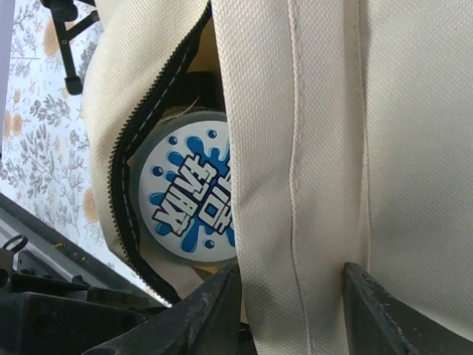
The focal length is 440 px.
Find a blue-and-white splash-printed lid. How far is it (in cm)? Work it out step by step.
Pixel: (181, 172)
Opposite edges: (177, 117), (185, 262)
Apparent size = √((185 − 177)² + (262 − 117)²) = 145 px
Real size ≈ 5.7 cm
Depth = focal length × real size ÷ apparent size = 440 × 5.7 ÷ 145 = 17.3 cm
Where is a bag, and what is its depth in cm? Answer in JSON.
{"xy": [471, 112], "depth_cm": 13.5}
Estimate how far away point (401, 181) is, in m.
0.151
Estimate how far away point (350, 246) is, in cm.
15.7
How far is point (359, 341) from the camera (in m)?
0.110
